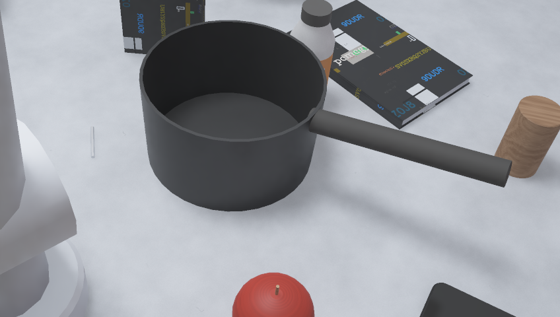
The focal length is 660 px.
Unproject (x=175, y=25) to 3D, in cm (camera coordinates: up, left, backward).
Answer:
(14.7, 11.5, -72.5)

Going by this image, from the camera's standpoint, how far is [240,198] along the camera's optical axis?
0.597 m

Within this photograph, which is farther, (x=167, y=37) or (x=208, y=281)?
(x=167, y=37)

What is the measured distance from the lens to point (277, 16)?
2.726ft

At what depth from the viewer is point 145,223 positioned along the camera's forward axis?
1.943 ft

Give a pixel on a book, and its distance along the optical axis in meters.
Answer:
(389,66), 0.761 meters

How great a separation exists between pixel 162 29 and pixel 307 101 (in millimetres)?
192

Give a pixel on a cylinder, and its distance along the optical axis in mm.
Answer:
[529,135], 632 mm

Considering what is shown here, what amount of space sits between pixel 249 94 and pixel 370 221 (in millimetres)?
201

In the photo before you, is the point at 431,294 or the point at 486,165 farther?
the point at 431,294

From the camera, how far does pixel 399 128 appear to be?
2.317ft

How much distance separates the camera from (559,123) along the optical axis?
62.3 centimetres

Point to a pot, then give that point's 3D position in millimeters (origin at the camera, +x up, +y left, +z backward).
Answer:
(257, 102), at (61, 25, -711)

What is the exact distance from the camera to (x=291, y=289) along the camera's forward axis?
492 mm

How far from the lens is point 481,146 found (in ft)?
2.300

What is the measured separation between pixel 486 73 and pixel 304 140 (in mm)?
317

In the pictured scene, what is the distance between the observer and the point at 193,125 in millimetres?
678

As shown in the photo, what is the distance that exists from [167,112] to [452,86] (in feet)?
1.049

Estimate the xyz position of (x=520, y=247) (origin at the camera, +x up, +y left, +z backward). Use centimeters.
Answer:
(-8.3, -22.3, -61.2)

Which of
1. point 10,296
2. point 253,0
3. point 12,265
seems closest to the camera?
point 12,265
